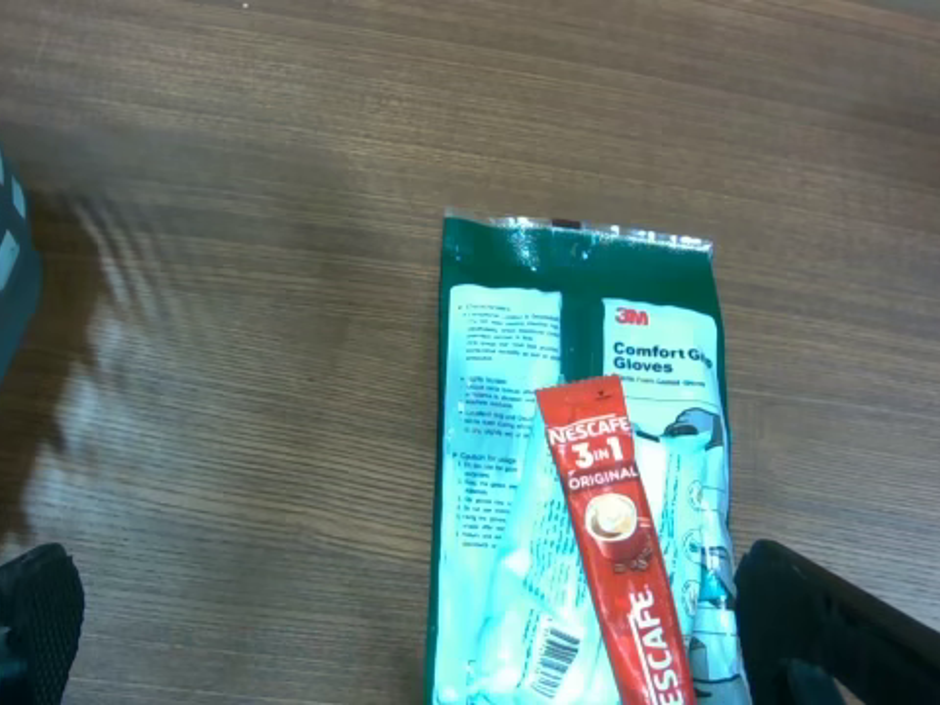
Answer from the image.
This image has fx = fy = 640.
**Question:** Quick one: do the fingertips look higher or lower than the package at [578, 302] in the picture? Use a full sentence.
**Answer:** In the picture, the fingertips appear lower than the package at [578, 302].

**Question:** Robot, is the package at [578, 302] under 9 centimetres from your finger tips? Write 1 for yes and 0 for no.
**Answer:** 0

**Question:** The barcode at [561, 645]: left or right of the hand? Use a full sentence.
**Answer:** To line up with the barcode at [561, 645], the gripper must shift right.

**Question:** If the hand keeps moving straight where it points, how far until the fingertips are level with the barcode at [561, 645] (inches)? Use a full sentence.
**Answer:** The fingertips would draw even with the barcode at [561, 645] after a forward move of 3.3 inches.

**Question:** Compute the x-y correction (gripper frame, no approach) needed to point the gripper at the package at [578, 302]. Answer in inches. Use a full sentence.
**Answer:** Aligning the claw with the package at [578, 302] in the gripper's own frame takes 3.0 inches to the right and 1.4 inches down.

